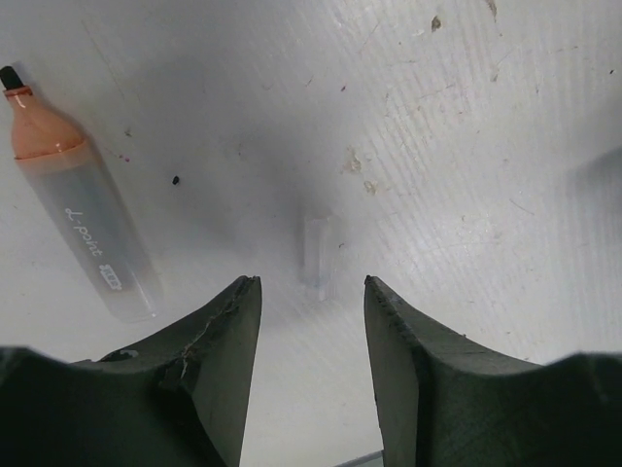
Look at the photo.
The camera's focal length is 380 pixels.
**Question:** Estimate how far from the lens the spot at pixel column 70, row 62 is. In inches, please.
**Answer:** 4.7

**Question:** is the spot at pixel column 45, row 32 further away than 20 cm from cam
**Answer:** No

